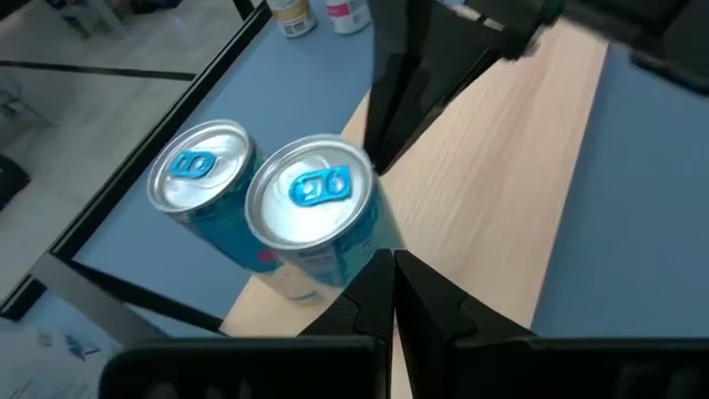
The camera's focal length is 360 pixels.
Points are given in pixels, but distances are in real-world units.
Q: Any idea how far the point at [321, 249] is from the point at [312, 62]? Tell me briefly.
A: About 0.432 m apart.
Q: Determine whether the point at [162, 98] is located at a distance greater than 1 m from the camera. Write 1 for yes and 0 for no.
A: 1
Q: Which is farther from the spot the photo was taken from, the point at [376, 229] or the point at [312, 62]? Tell me briefly.
A: I'd go with the point at [312, 62].
Q: Give me the range from the camera to the point at [321, 249]. Tell me briefly.
A: The camera is 0.115 m from the point at [321, 249].
Q: Is the point at [609, 245] nearer the camera than the point at [213, 203] is? Write 1 for yes and 0 for no.
A: 0
